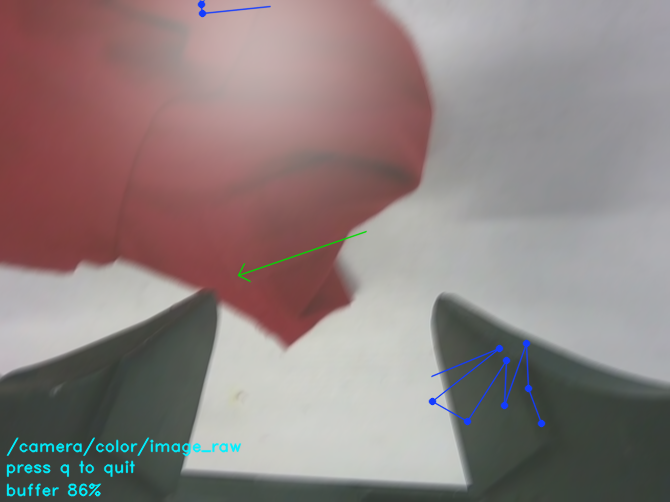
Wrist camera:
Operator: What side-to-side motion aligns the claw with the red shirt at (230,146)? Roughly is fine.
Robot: My estimate is 39 mm to the left.
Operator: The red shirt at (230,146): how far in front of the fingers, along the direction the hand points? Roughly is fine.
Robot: The red shirt at (230,146) is 60 mm ahead.
